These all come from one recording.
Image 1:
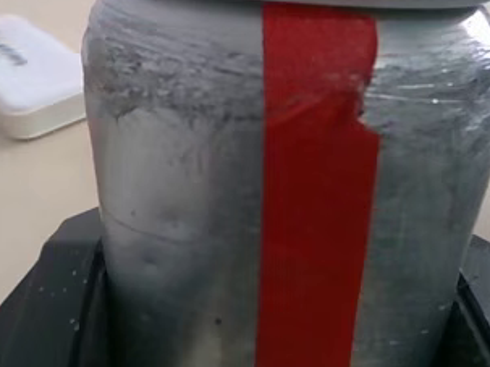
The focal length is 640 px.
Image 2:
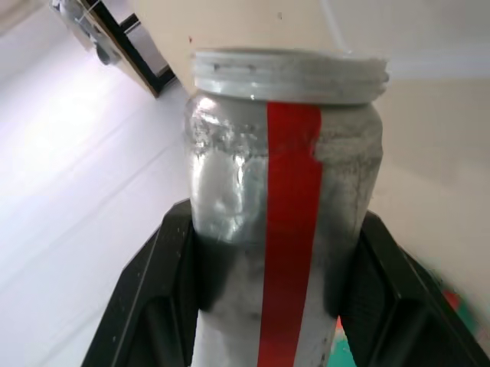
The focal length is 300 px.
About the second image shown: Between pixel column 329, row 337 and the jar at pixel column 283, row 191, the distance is 5.1 centimetres.
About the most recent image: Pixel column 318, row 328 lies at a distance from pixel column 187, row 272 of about 3.7 centimetres.
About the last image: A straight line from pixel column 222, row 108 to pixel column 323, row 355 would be 7.5 centimetres long.
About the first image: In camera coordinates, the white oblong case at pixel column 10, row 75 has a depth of 51.0 centimetres.
